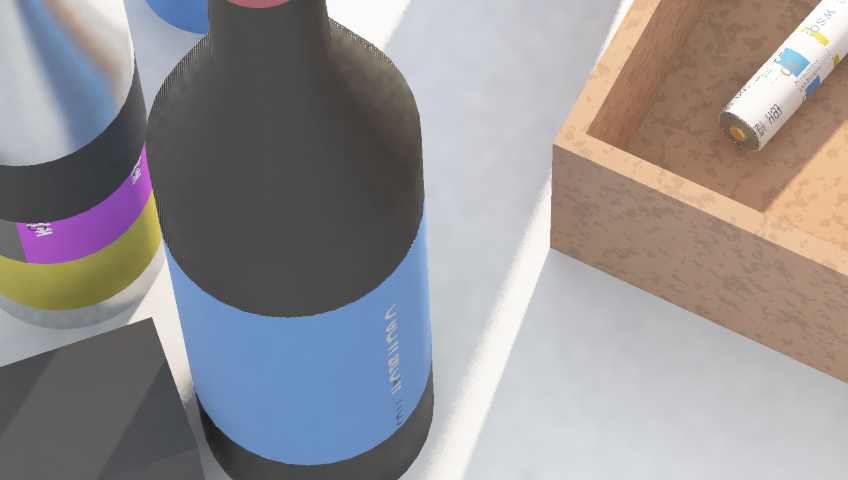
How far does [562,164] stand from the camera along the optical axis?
3.447ft

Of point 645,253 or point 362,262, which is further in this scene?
point 645,253

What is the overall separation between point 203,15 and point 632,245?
0.559 feet

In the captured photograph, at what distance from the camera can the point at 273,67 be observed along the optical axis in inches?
33.51

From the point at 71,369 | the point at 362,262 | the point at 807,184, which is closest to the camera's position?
the point at 362,262

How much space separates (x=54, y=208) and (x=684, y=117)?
228 millimetres

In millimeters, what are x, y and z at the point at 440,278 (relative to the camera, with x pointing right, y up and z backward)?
(5, -13, -1105)

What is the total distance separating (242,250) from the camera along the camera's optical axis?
902mm

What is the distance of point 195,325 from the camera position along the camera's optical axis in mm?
973

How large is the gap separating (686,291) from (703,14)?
0.361 feet

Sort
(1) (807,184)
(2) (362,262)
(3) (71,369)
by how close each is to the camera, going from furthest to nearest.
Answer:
1. (1) (807,184)
2. (3) (71,369)
3. (2) (362,262)

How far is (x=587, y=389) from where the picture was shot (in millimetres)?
1086

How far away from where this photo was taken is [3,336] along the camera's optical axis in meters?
1.099

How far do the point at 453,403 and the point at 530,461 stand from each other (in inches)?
1.26

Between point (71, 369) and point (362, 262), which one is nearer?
point (362, 262)

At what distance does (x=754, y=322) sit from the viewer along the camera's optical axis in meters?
1.080

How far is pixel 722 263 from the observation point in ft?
3.461

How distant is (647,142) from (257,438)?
0.185 metres

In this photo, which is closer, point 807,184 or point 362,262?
point 362,262

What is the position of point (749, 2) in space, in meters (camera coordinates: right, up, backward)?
(0.111, 0.081, -1.144)

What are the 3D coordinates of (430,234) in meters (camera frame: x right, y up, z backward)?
(0.002, 0.002, -1.112)

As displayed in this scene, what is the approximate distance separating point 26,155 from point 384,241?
130 mm

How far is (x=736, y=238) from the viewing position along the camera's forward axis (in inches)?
40.75
